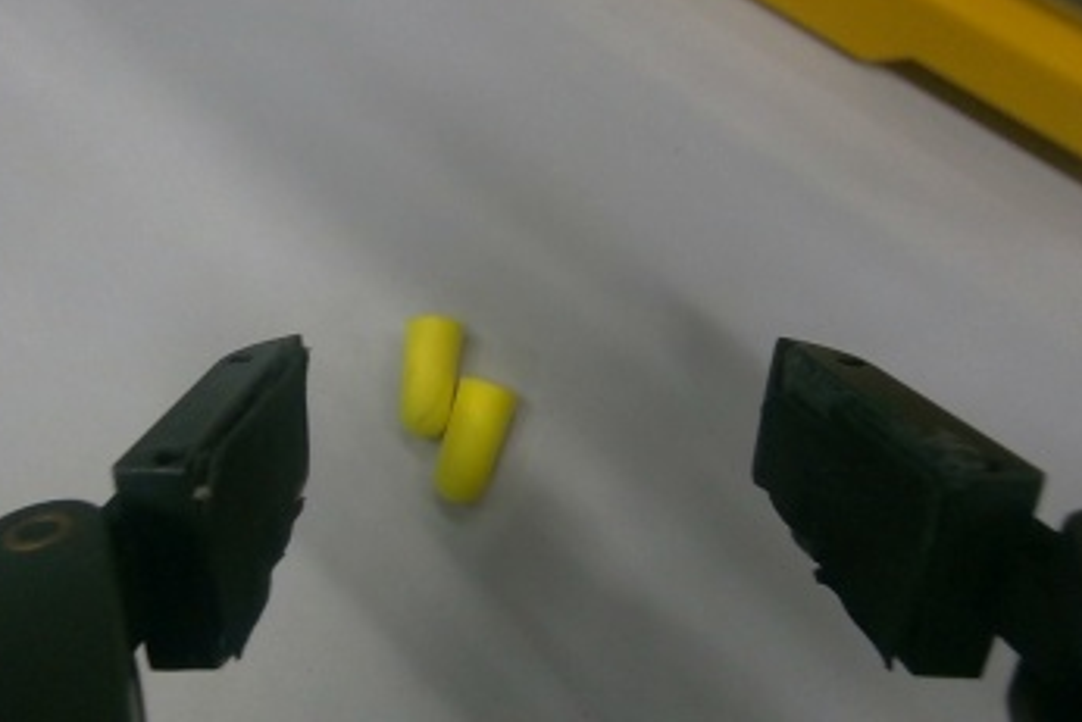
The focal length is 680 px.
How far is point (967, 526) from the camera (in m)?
0.06
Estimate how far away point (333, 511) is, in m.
0.14
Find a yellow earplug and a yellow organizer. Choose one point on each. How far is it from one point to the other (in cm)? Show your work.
Yellow earplug: at (486, 401), depth ≈ 13.6 cm
Yellow organizer: at (974, 26), depth ≈ 14.7 cm
Gap in the image plane ≈ 13.4 cm
Depth gap = 14.7 − 13.6 = 1.1 cm
Distance = √(gap in the image plane² + depth gap²) = √(13.4² + 1.1²) = 13.4 cm
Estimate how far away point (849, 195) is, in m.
0.16
